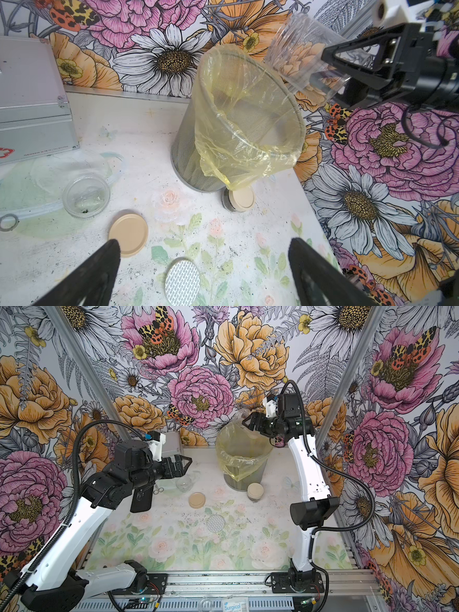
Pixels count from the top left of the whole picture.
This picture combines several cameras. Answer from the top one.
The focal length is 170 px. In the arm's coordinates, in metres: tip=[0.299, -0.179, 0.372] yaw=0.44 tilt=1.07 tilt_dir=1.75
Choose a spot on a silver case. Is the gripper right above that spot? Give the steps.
Silver case: at (14, 108)
Where the gripper would land: (136, 259)
Offset right in the image ~ -0.233 m
Offset up in the image ~ 0.189 m
Image right, in the arm's axes = (cos(yaw), sin(yaw)) = (cos(0.44), sin(0.44)) = (0.905, 0.426)
Image up, in the arm's axes = (-sin(yaw), cos(yaw)) = (-0.426, 0.905)
Move = offset right * image right + offset up * image up = -0.233 * (0.905, 0.426) + 0.189 * (-0.426, 0.905) = (-0.291, 0.072) m
New position = tip + move = (0.299, -0.179) + (-0.291, 0.072) = (0.008, -0.107) m
Length of the move = sqrt((-0.291)**2 + 0.072**2) = 0.300 m
Lined up (within 0.02 m)? 0.300 >= 0.02, so no
